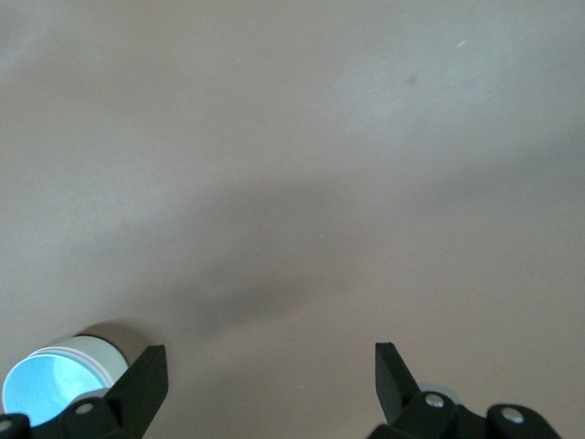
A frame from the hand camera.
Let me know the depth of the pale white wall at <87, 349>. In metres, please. approximately 0.370 metres
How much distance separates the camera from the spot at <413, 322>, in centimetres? approximately 38.0 centimetres
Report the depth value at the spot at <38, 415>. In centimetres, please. approximately 37.2 centimetres
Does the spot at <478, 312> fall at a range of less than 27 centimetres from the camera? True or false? false
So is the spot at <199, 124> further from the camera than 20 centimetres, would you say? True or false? true
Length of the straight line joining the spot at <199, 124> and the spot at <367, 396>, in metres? approximately 0.351 metres
